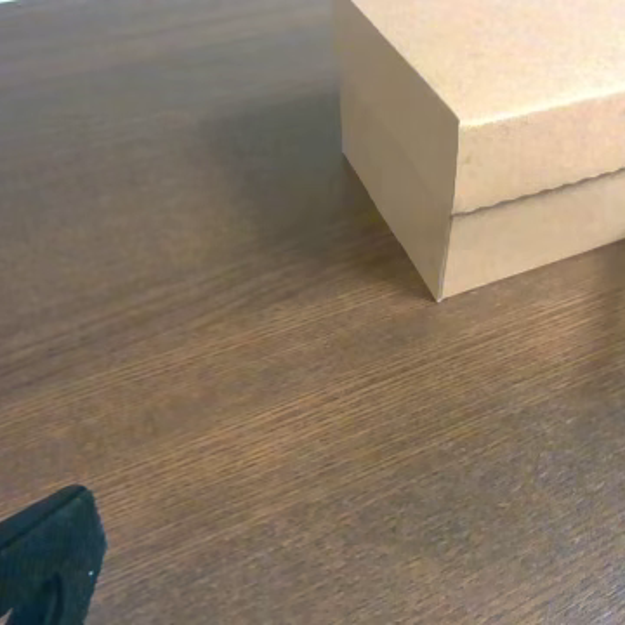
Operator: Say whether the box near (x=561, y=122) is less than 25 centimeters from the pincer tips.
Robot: yep
